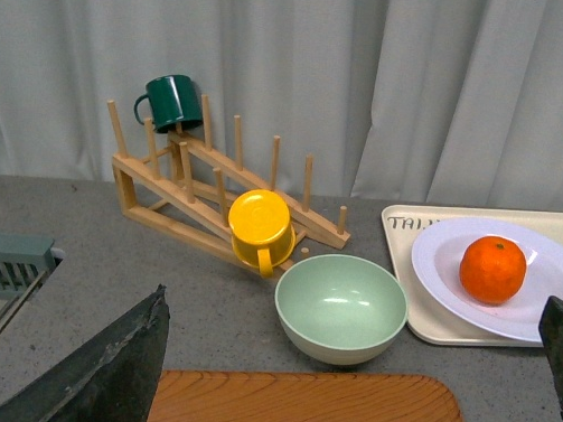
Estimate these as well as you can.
Let's figure out how wide the orange located at (493, 268) is.
Around 6.9 cm
Which is nearer to us in this shot, the orange located at (493, 268) or the dark green mug located at (171, 97)?
The orange
What's the camera depth reading for the plate located at (557, 273)?
Around 58.9 cm
